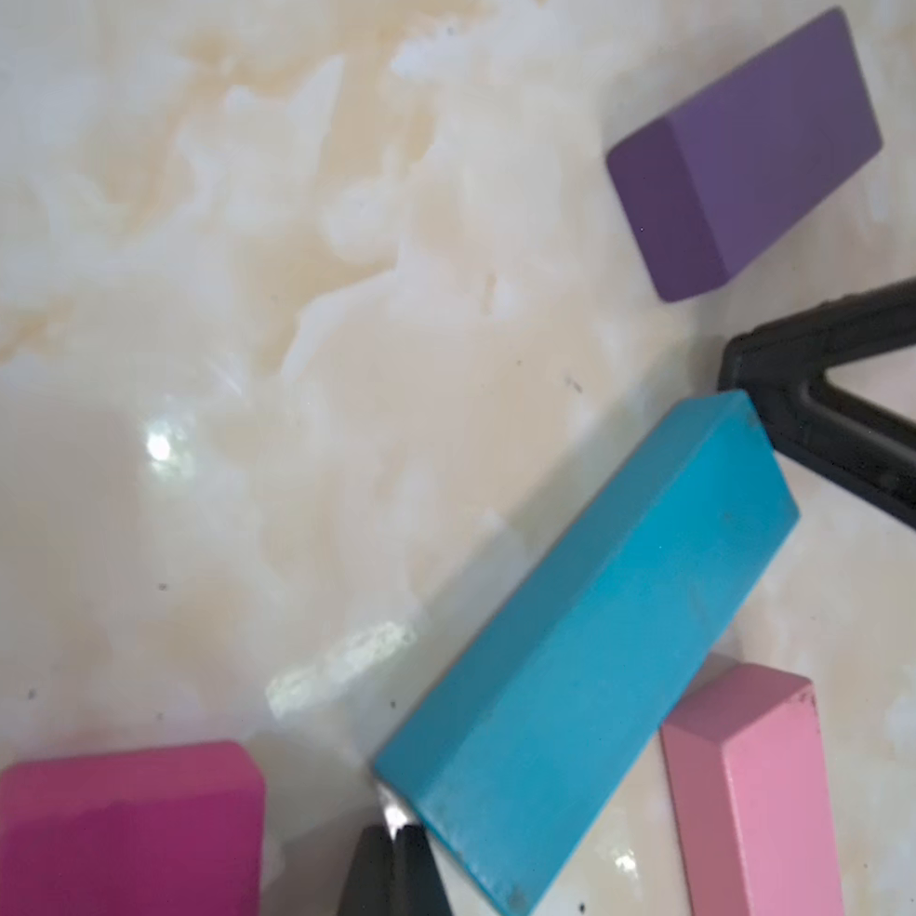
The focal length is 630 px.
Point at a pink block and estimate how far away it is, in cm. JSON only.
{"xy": [759, 835], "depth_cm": 11.7}
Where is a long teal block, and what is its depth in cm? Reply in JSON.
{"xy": [594, 641], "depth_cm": 9.6}
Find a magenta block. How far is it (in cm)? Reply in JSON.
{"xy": [120, 911], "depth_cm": 6.8}
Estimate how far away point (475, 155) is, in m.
0.104
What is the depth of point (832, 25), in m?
0.124
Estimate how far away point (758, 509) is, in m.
0.112
